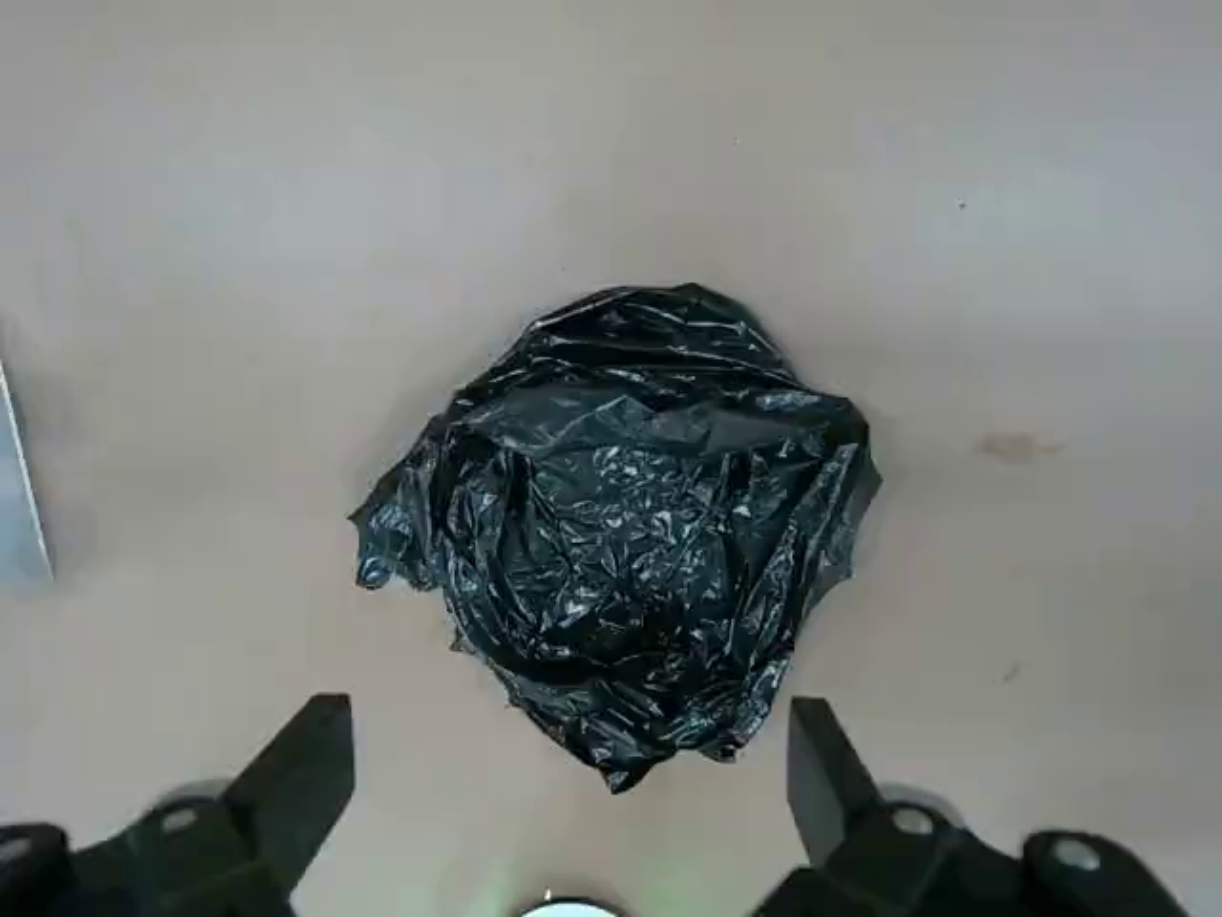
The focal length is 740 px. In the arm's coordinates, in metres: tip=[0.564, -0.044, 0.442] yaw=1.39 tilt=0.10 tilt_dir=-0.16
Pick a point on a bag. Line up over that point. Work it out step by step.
Bag: pixel (631, 497)
Where the gripper would land: (608, 436)
Offset right in the image ≈ 0.015 m
Offset up in the image ≈ -0.073 m
Image right, in the arm's axes = (cos(yaw), sin(yaw)) = (cos(1.39), sin(1.39)) = (0.180, 0.984)
Image up, in the arm's axes = (-sin(yaw), cos(yaw)) = (-0.984, 0.180)
Move = offset right * image right + offset up * image up = 0.015 * (0.180, 0.984) + (-0.073) * (-0.984, 0.180) = (0.075, 0.002) m
Target = tip + move = (0.564, -0.044) + (0.075, 0.002) = (0.639, -0.042) m
Distance to move = sqrt(0.075^2 + 0.002^2) = 0.075 m
Lined up before moving (within 0.02 m)? 0.075 >= 0.02, so no
